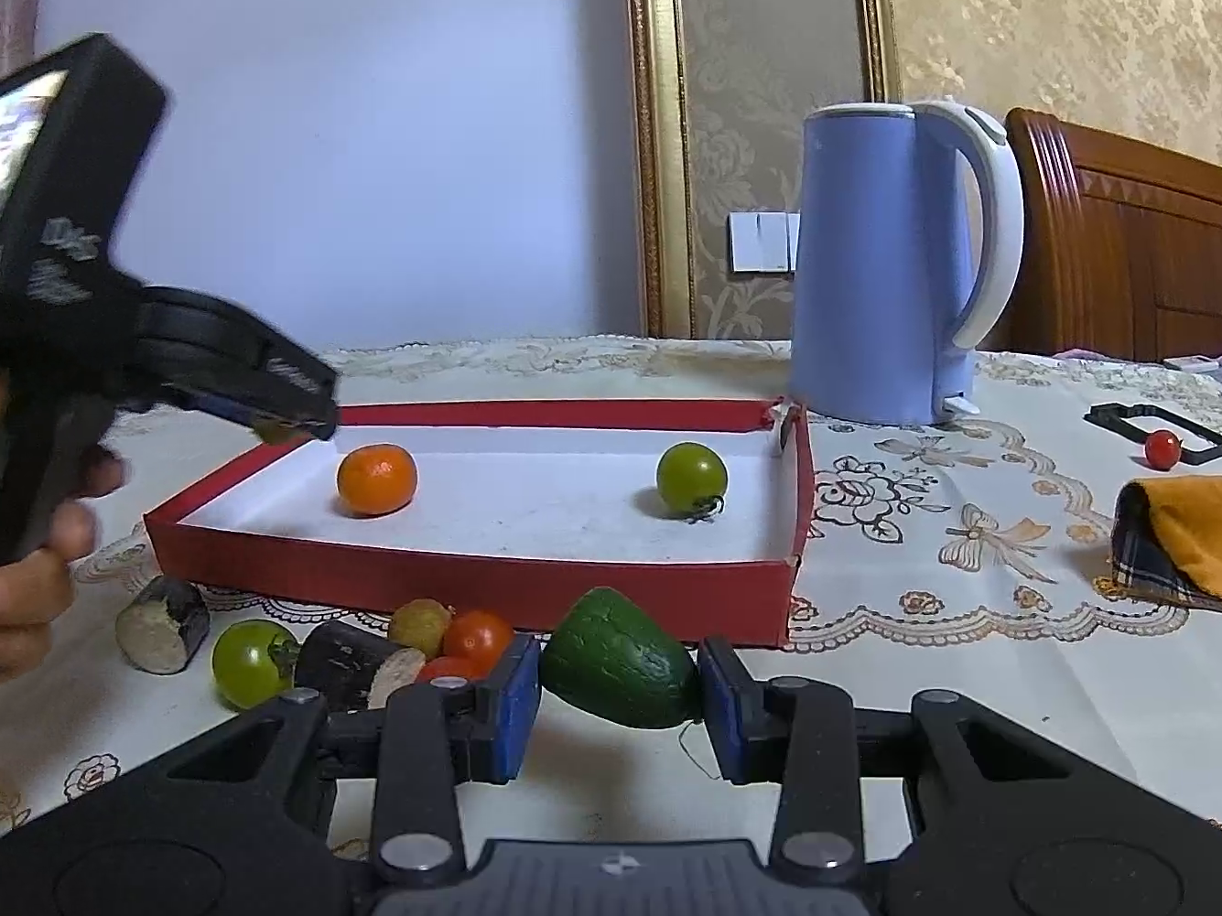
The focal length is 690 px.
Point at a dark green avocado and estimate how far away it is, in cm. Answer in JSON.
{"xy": [621, 663], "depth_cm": 12.8}
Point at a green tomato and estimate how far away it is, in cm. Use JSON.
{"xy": [252, 663], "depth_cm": 20.4}
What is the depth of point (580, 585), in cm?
23.8
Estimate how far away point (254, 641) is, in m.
0.21
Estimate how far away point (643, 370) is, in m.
0.63
